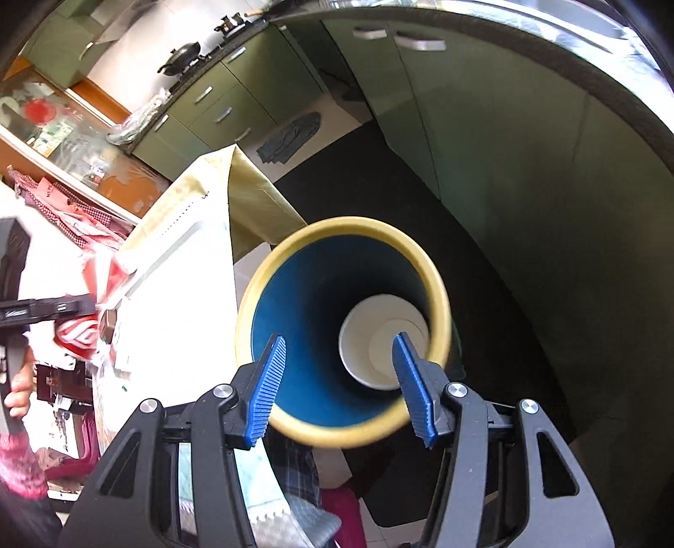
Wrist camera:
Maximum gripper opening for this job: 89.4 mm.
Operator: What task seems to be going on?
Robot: The gripper seems to be dropping a white cup-like item into a blue container with a yellow rim, or reaching in to pick it up.
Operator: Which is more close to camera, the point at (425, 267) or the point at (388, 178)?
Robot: The point at (425, 267)
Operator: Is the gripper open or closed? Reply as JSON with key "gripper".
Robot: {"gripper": "open"}
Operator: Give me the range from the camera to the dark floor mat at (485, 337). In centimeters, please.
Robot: Around 66.4 centimeters
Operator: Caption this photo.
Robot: A wrist camera looks down into a round container in a kitchen with green cabinets.
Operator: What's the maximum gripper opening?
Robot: The maximum gripper opening is 89.4 mm.
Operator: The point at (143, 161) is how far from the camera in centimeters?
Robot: Around 135.9 centimeters
